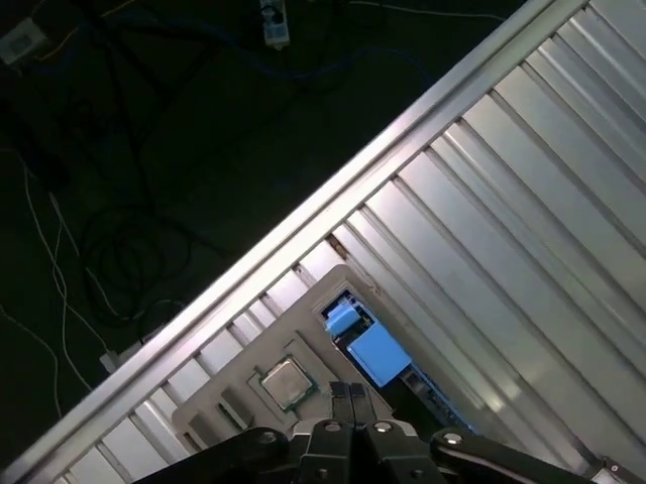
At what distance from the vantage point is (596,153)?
356 mm

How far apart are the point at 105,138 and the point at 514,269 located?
4.106 ft

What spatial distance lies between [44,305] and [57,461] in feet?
3.51

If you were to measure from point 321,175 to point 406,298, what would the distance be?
880mm

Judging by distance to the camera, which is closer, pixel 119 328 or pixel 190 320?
pixel 190 320

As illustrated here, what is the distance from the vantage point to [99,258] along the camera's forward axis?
1.21 meters

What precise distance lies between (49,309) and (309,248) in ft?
3.98

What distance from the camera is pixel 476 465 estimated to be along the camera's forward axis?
0.10 meters

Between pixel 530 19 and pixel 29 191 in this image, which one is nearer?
pixel 530 19

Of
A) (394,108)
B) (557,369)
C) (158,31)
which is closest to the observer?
(557,369)

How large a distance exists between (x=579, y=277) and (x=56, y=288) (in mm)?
1370

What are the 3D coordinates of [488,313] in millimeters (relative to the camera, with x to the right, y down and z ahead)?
(146, 58, 352)

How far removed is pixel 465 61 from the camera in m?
0.36

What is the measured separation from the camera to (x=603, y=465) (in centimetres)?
33.6

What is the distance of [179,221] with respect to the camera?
1.20 metres

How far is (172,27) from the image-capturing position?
0.99m

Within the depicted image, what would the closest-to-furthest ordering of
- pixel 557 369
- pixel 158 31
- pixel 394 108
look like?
pixel 557 369 → pixel 158 31 → pixel 394 108

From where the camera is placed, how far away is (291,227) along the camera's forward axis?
359mm

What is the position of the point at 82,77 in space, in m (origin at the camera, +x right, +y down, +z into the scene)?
(-0.742, -0.526, 1.217)

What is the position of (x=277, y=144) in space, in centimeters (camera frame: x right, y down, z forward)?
(-13.8, -30.9, 119.9)

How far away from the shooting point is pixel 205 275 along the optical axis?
119.4 centimetres

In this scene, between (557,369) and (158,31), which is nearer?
(557,369)

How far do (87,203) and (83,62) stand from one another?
43.7 cm
